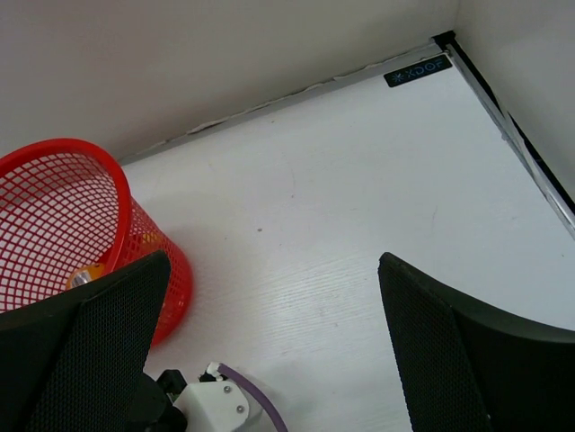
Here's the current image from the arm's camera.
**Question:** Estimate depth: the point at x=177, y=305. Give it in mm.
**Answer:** 478

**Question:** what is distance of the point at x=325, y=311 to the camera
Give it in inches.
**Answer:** 18.5

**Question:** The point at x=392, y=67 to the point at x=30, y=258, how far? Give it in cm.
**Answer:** 63.7

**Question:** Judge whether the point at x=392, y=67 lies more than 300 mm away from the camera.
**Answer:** Yes.

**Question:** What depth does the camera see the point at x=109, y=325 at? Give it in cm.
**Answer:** 10.3

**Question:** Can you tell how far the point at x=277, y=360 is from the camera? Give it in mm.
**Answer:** 459

